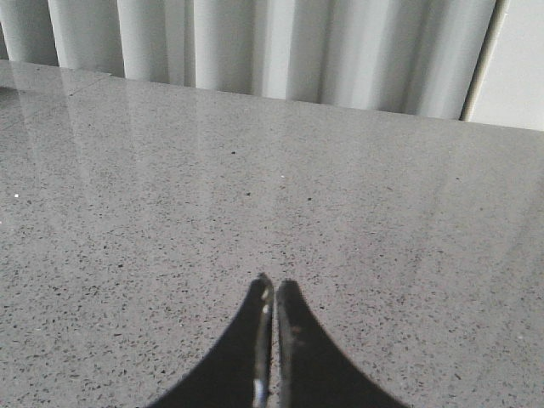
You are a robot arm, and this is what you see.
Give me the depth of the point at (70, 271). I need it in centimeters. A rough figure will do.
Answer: 30 cm.
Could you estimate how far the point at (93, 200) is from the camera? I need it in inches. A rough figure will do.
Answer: 15 in.
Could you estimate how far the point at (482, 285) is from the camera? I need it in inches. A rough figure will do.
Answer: 12 in.
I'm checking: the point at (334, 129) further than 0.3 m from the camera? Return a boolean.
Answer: True
